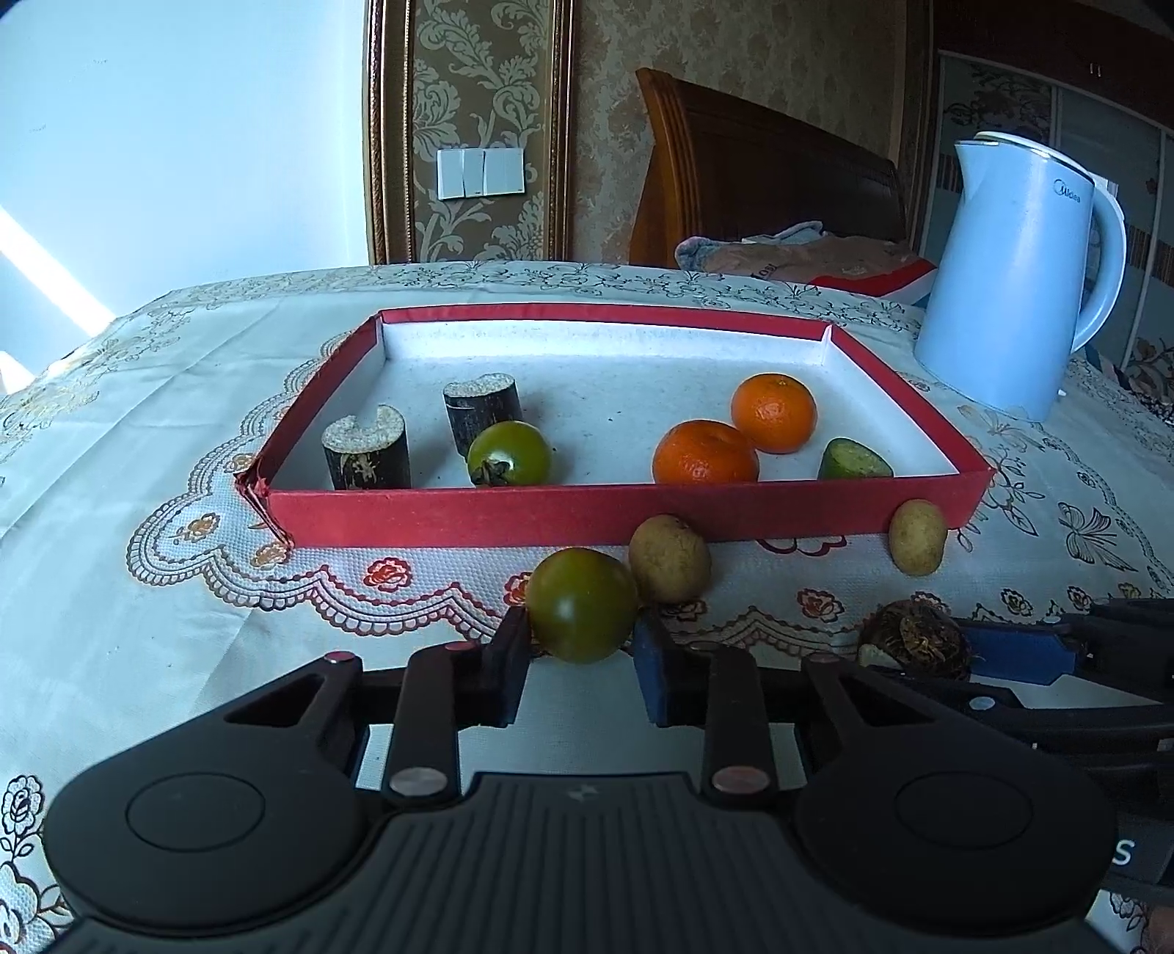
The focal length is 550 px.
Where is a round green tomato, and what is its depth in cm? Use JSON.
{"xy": [580, 594], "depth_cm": 14.5}
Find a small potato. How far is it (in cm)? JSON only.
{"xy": [919, 528], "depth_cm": 18.6}
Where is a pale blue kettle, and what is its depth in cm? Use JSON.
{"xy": [1004, 323], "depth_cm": 32.4}
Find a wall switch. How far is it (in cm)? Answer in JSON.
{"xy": [503, 164], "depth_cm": 84.6}
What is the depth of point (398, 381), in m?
0.313
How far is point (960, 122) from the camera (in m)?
2.164
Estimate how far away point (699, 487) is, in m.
0.186
